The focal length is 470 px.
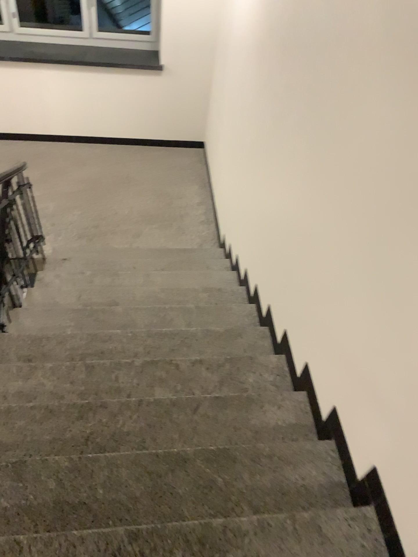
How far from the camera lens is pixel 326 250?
1943 millimetres

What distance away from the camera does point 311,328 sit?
6.95ft

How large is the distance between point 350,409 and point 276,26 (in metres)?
2.12

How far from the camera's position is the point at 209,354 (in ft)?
8.50

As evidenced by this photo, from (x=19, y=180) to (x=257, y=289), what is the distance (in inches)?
80.7

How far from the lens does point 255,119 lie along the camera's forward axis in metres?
3.13

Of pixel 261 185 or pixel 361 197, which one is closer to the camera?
pixel 361 197

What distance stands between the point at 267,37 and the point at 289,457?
7.78 ft

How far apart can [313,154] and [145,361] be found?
52.9 inches

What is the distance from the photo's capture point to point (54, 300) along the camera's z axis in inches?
124

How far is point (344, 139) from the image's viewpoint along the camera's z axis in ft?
5.83

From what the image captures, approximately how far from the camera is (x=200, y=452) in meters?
1.84

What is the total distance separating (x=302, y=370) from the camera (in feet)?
7.46

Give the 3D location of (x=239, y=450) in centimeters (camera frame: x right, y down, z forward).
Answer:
(12, 71, 186)

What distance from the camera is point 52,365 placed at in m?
2.40

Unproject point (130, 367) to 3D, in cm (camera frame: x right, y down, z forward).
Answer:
(-40, 49, 242)

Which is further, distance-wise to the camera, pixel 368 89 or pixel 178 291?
pixel 178 291

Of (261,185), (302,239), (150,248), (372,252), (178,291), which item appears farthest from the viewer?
(150,248)

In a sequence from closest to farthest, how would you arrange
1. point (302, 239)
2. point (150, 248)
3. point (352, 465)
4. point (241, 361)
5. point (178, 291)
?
point (352, 465), point (302, 239), point (241, 361), point (178, 291), point (150, 248)

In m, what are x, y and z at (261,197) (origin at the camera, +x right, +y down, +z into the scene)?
(0.34, -0.47, 2.96)

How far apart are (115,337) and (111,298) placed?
21.7 inches

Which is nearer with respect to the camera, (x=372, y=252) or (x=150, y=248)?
(x=372, y=252)

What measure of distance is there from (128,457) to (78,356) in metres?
0.84
